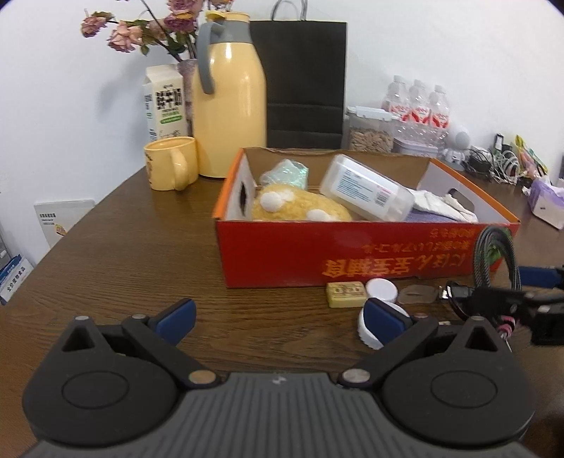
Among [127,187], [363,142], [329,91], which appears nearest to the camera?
[127,187]

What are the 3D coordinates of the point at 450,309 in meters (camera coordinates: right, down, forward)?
(0.160, 0.070, 0.204)

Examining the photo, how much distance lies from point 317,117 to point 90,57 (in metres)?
0.731

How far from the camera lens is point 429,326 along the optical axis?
8.2 cm

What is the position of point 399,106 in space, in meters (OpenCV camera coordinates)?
(0.300, -0.324, 0.561)

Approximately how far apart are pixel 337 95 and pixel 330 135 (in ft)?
0.303

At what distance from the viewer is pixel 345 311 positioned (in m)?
0.210

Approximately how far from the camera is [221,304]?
0.709ft

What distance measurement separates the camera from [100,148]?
674mm

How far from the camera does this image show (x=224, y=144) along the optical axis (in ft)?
1.411

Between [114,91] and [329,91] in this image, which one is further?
[114,91]

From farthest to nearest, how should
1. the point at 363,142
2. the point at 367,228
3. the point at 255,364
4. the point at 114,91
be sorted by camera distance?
the point at 114,91, the point at 363,142, the point at 367,228, the point at 255,364

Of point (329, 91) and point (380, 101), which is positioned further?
point (380, 101)

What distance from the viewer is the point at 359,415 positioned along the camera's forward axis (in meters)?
0.045

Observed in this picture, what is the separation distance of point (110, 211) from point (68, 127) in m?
0.612

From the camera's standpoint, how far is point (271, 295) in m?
0.226

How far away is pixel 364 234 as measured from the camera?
201 millimetres

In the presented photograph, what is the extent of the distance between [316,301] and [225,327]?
79 millimetres

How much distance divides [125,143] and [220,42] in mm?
497

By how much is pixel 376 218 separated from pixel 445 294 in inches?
3.98

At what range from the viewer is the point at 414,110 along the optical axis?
22.07 inches

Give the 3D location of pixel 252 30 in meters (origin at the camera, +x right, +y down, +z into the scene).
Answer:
(-0.061, -0.442, 0.441)

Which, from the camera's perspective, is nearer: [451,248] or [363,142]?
[451,248]
